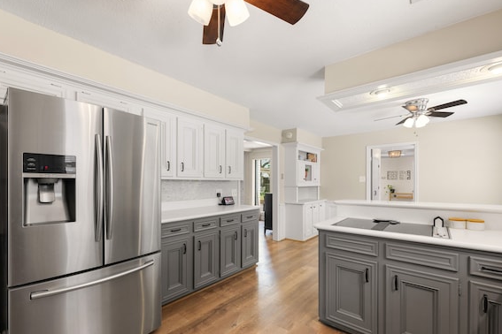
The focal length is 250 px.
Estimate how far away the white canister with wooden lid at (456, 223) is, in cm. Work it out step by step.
Endpoints: (448, 222), (466, 223)
Actual size ~ 14.9 cm
Size in pixels = sqrt((466 - 448)**2 + (223 - 222)**2) = 18 px
Depth = focal length * actual size / size in pixels = 250 * 14.9 / 18 = 206.9 cm
